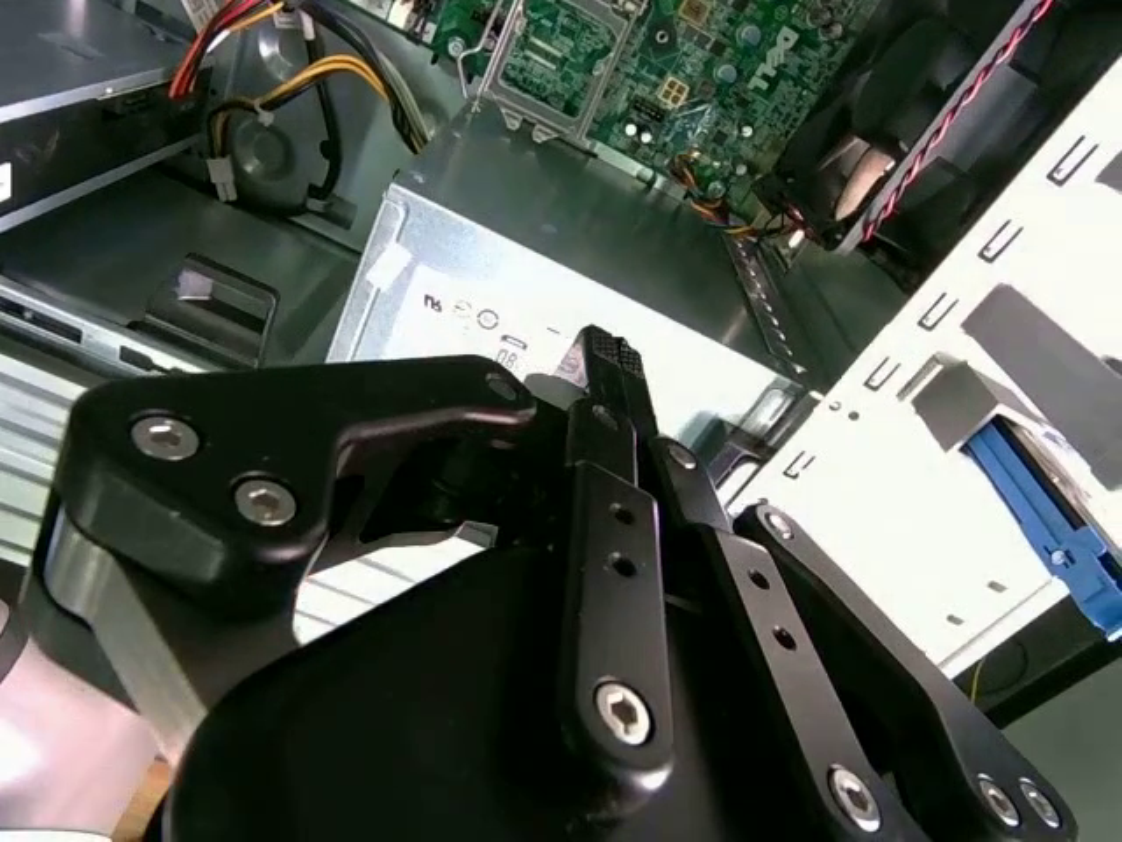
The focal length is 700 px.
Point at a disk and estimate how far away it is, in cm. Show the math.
Position in the image: (1050, 528)
Opposite edges: (1032, 546), (1081, 509)
Size in the image = √((1081 − 1032)² + (546 − 509)²) = 61 px
Physical size ≈ 2.5 cm
Distance from the camera = focal length × physical size ÷ size in the image = 700 × 2.5 ÷ 61 = 28.7 cm
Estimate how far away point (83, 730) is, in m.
0.377
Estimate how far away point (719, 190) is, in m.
0.320
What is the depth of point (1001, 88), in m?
0.166
